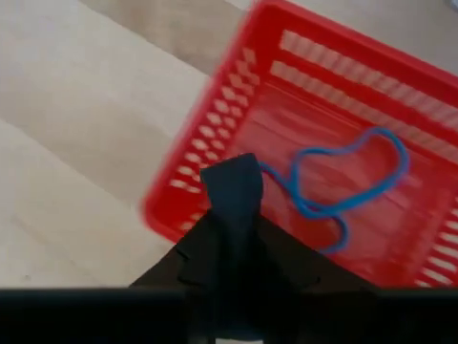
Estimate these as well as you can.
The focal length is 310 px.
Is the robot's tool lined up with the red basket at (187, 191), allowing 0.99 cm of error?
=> nope
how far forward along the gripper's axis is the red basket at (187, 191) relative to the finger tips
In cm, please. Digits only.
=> 4.4
